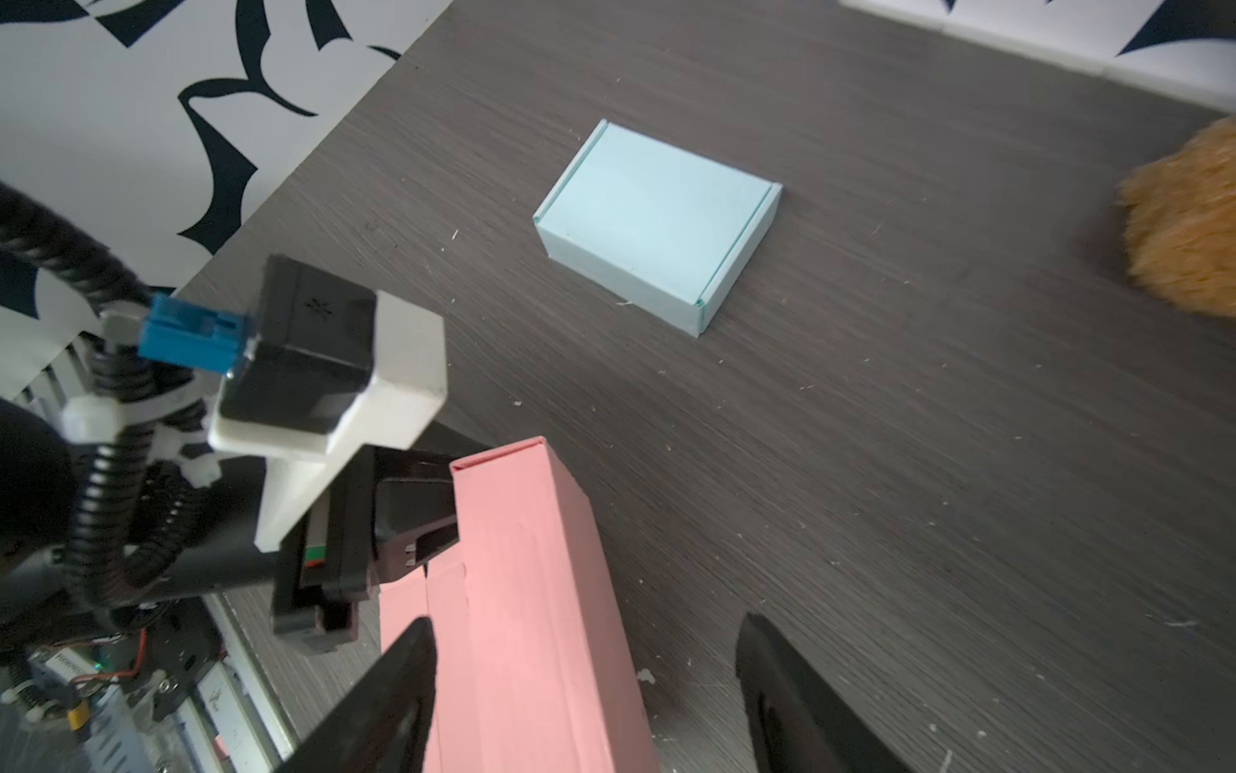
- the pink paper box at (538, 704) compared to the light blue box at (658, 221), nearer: The pink paper box
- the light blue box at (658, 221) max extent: 159 mm
